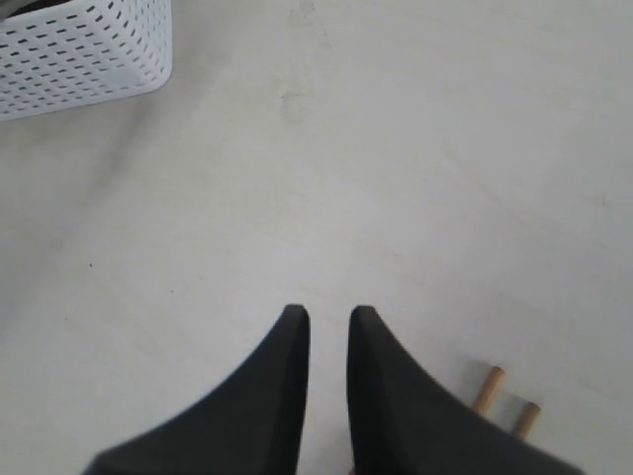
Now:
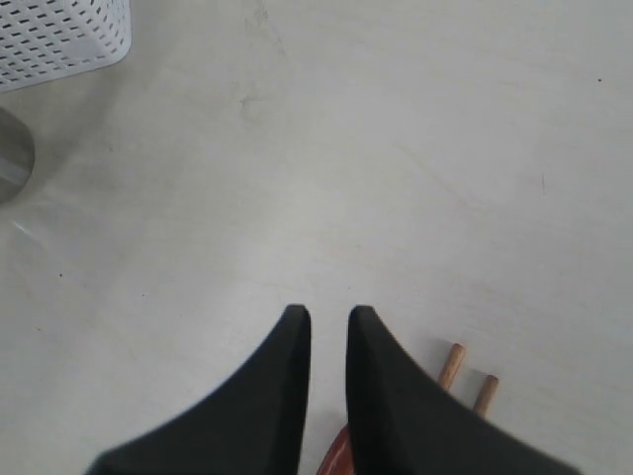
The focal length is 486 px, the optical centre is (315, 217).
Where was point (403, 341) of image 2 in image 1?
[439, 361]
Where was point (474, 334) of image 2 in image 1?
[517, 360]
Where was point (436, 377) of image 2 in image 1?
[470, 399]
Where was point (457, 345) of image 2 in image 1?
[497, 368]
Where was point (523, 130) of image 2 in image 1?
[583, 143]
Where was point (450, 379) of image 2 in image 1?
[487, 404]
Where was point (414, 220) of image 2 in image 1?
[459, 233]
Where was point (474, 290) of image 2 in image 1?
[519, 312]
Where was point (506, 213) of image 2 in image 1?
[560, 232]
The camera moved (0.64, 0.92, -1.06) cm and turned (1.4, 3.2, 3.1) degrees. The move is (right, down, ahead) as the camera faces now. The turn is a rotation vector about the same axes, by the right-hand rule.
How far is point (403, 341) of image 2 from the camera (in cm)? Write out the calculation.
In image 1: (439, 361)
Lens distortion: small
Corrected for the turn = (439, 361) rotated by (-1.4, -3.2, -3.1) degrees = (419, 366)
Shift in y = 366 - 341 = 25 px
Pixels from centre = 366 - 217 = 149 px
Depth = (focal length * move down - pixels from centre * move ahead) / shift = (486 * 0.92 - 149 * (-1.06)) / 25 = (447.12 - (-157.94)) / 25 = 605.06 / 25 = 24.2 cm
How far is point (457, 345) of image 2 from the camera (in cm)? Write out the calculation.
In image 1: (497, 368)
Lens distortion: small
Corrected for the turn = (497, 368) rotated by (-1.4, -3.2, -3.1) degrees = (476, 369)
Shift in y = 369 - 345 = 24 px
Pixels from centre = 369 - 217 = 152 px
Depth = (focal length * move down - pixels from centre * move ahead) / shift = (486 * 0.92 - 152 * (-1.06)) / 24 = (447.12 - (-161.12)) / 24 = 608.24 / 24 = 25.3 cm
